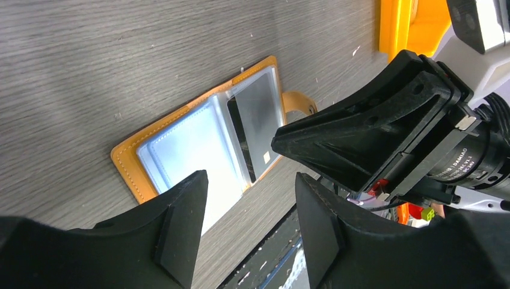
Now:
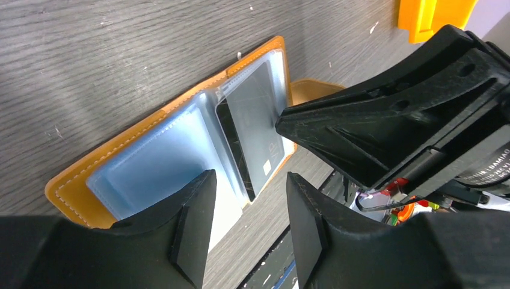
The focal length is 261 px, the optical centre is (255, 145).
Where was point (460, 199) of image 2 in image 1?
[436, 199]
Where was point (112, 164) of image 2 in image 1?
[152, 140]
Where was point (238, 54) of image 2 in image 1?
[241, 68]
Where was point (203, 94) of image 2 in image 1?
[215, 96]
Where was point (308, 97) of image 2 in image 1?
[297, 104]
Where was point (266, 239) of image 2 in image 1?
[262, 226]
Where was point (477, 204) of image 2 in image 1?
[450, 204]
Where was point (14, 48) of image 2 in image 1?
[103, 60]
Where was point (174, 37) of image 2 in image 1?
[196, 55]
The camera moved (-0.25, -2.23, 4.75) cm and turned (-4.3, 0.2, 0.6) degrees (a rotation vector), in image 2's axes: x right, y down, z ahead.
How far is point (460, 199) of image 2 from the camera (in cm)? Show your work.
Same point in image 1: (436, 199)
Lens distortion: small
Corrected for the turn = (436, 199) rotated by (4.3, -0.2, -0.6) degrees = (433, 177)
Shift in x = 433 − 460 = -27 px
Pixels from centre = 433 − 255 = 178 px
Depth = (focal length × move right − pixels from centre × move ahead) ÷ shift = (261 × (-0.25) − 178 × 4.75) ÷ (-27) = (-65.25 − 845.5) ÷ (-27) = -910.75 ÷ (-27) = 33.7 cm
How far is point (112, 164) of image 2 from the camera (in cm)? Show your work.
Same point in image 1: (152, 140)
Lens distortion: small
Corrected for the turn = (152, 140) rotated by (4.3, -0.2, -0.6) degrees = (150, 121)
Shift in y = 121 − 164 = -43 px
Pixels from centre = 121 − 145 = -24 px
Depth = (focal length × move down − pixels from centre × move ahead) ÷ shift = (261 × (-2.23) − (-24) × 4.75) ÷ (-43) = (-582.03 − (-114)) ÷ (-43) = -468.03 ÷ (-43) = 10.9 cm
